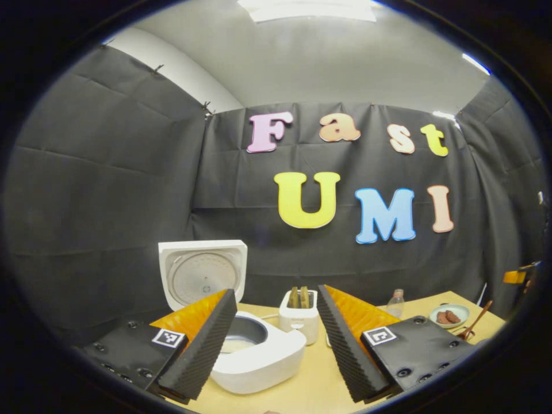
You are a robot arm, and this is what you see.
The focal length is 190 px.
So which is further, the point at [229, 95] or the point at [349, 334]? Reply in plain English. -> That would be the point at [229, 95].
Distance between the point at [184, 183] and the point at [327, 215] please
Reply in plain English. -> Close to 929mm.
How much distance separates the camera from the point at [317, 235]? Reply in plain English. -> Around 947mm.
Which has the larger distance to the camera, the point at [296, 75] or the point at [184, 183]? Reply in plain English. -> the point at [296, 75]
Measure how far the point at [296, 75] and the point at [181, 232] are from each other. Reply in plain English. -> 2597mm
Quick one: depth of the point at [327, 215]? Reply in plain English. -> Depth: 950mm.
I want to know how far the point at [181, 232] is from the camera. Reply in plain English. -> That's 1055mm.
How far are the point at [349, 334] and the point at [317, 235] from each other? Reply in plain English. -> Roughly 898mm in a straight line.
